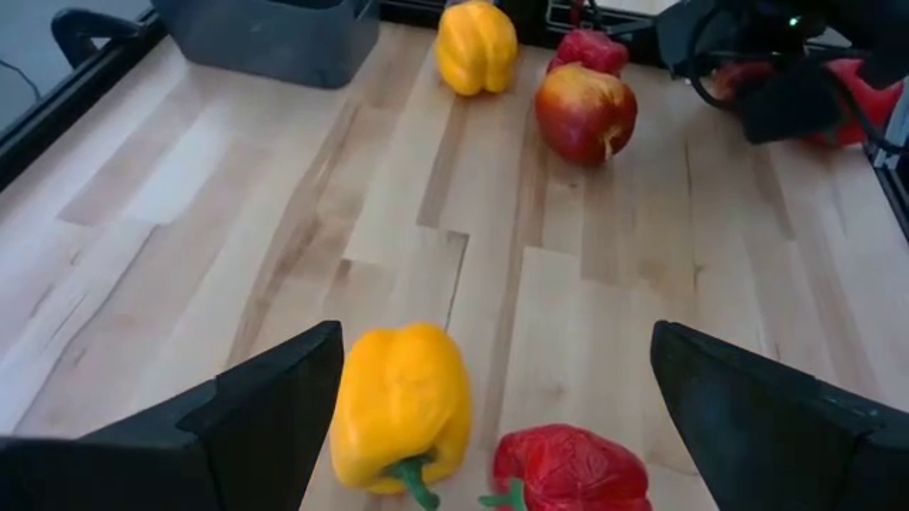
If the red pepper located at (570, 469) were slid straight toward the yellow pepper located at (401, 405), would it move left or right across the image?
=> Left
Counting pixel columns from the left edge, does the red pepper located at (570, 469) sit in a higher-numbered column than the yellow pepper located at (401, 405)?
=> Yes
